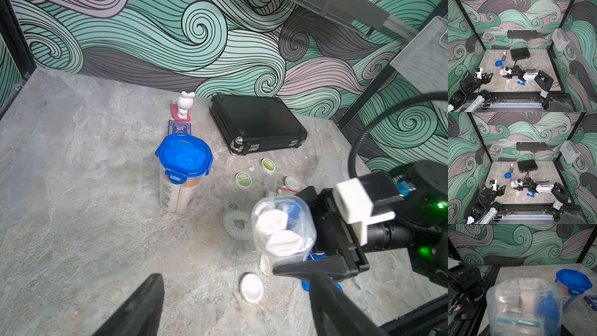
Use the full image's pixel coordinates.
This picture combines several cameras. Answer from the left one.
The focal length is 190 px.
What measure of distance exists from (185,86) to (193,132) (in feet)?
0.674

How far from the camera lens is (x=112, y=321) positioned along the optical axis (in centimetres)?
6.5

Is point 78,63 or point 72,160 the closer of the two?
point 72,160

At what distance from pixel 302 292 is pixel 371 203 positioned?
0.973ft

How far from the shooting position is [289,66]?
2.199 feet

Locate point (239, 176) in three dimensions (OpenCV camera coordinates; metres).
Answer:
(0.043, 0.021, 0.499)

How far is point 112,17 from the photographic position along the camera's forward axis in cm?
50.4

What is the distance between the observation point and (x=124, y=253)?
0.332 metres

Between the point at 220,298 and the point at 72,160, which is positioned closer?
the point at 220,298

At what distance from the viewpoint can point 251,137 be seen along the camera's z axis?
51.8 centimetres

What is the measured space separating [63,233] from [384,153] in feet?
3.449

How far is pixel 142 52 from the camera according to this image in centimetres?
56.9

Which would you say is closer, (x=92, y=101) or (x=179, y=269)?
(x=179, y=269)

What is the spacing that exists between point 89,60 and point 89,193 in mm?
402

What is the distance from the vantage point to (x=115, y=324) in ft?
0.211

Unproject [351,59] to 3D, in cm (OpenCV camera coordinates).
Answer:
(48.1, -38.4, 68.6)

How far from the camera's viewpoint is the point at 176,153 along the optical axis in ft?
1.003
